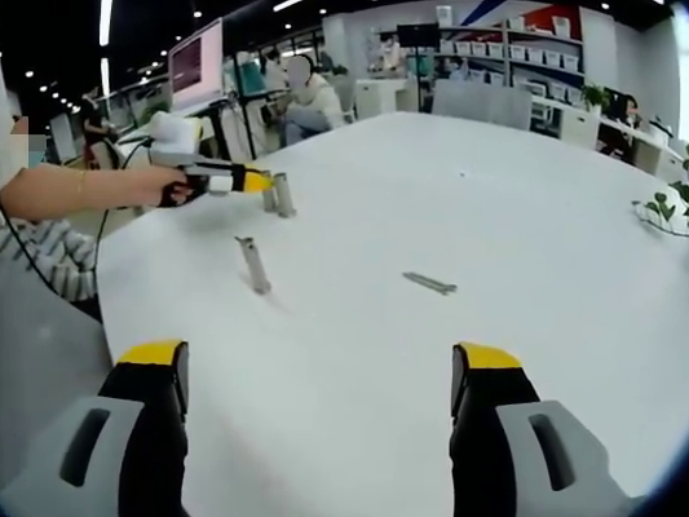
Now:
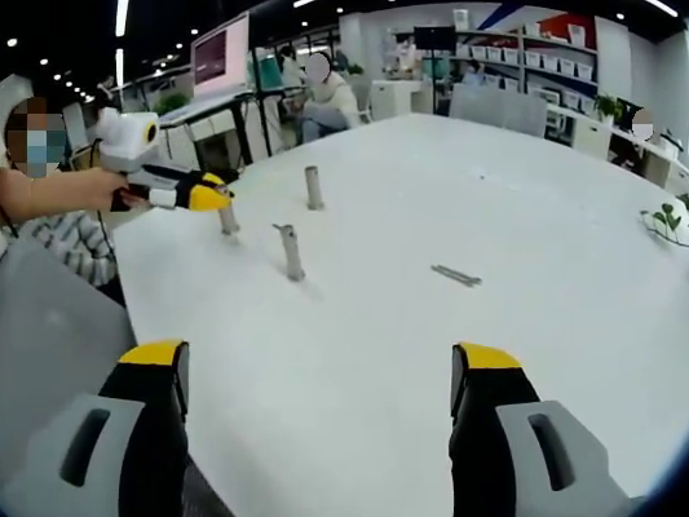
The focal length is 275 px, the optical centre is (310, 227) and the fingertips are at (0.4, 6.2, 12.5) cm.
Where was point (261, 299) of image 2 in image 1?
[229, 313]
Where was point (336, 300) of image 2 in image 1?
[302, 314]
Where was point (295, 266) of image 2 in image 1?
[259, 279]
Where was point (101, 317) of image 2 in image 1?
[79, 333]
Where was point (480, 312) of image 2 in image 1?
[460, 317]
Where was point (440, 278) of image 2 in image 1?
[414, 286]
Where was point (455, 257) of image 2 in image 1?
[432, 264]
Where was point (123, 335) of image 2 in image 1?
[99, 351]
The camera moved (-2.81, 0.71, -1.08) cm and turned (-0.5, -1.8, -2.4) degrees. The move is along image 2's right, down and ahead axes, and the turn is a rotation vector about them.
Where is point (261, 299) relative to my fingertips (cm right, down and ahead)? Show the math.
In image 1: (229, 313)
Lens distortion: too large to triangulate
Depth by eye: about 27.2 cm
Right of the camera: about -5.0 cm
Down from the camera: about 7.4 cm
From the fingertips = (right, down, depth) - fingertips = (-5.0, 7.4, 27.2) - (0.4, 6.2, 12.5) = (-5.4, 1.2, 14.7) cm
Would closing now pinch that exact spot? no
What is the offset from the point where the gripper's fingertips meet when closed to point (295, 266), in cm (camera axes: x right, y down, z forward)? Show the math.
In image 1: (259, 279)
Lens distortion: small
With the camera's turn undone = (259, 279) rotated by (0.5, 1.8, 2.4) degrees = (266, 274)
Parallax in x = 266 - 295 = -29 px
Pixels from centre = 266 - 310 = -44 px
Depth = (focal length * move right - pixels from centre * move ahead) / parallax = (275 * (-2.81) - (-44) * (-1.08)) / (-29) = (-772.75 - 47.52) / (-29) = -820.27 / (-29) = 28.3 cm
Right of the camera = (x - centre x) * depth / focal length = (295 - 310) * 28.3 / 275 = -1.5 cm
Down from the camera = (y - centre y) * depth / focal length = (266 - 227) * 28.3 / 275 = 4.0 cm
From the fingertips = (right, down, depth) - fingertips = (-1.5, 4.0, 28.3) - (0.4, 6.2, 12.5) = (-1.9, -2.2, 15.8) cm
Would closing now pinch that exact spot? no
